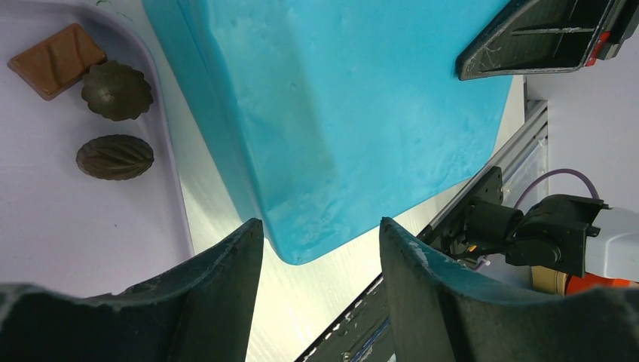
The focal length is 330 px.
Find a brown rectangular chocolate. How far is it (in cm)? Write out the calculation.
Location: (52, 65)
Opposite edges: (27, 81), (90, 38)
Apparent span = √((90 − 27)² + (81 − 38)²) = 76 px
Real span ≈ 3.3 cm
Distance = focal length × real span / apparent span = 330 × 3.3 / 76 = 14.3 cm
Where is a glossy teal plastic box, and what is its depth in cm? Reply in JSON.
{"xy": [347, 128], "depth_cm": 15.9}
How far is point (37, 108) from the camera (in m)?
0.158
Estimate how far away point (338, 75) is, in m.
0.144
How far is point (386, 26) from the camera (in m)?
0.147
